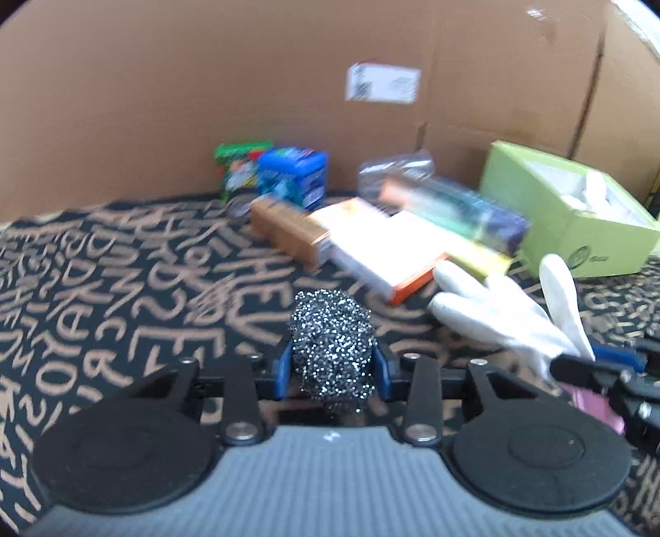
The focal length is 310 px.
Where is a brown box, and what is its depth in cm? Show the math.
Pixel: (288, 234)
Edges: (277, 248), (302, 211)
Size in pixels = sqrt((302 - 277)^2 + (248 - 211)^2) = 45 px
Real size ≈ 3.9 cm
Distance = focal length * real size / size in pixels = 310 * 3.9 / 45 = 26.9 cm
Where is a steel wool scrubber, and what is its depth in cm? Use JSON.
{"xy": [332, 341], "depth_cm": 12.9}
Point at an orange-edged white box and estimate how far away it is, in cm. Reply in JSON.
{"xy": [383, 248], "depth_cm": 25.0}
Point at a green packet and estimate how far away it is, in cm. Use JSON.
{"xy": [239, 165], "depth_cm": 30.7}
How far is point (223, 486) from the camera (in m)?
0.044
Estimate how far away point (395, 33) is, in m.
0.253
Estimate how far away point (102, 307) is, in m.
0.194
